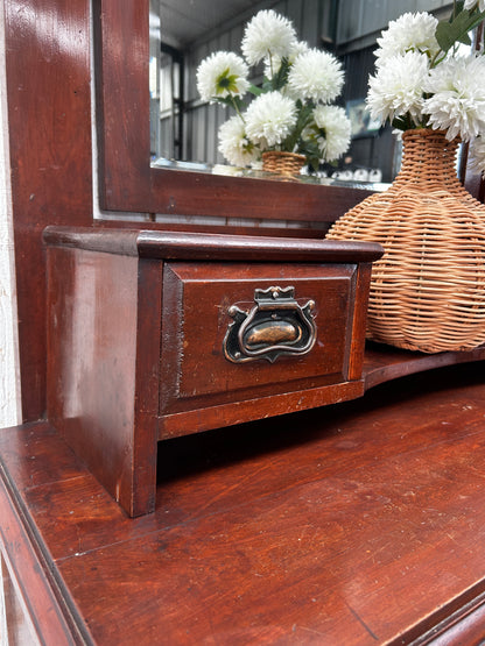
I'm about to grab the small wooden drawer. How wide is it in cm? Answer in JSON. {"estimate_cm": 18.4}
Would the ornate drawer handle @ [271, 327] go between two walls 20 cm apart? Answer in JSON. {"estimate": true}
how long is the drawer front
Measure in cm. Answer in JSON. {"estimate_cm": 17.7}
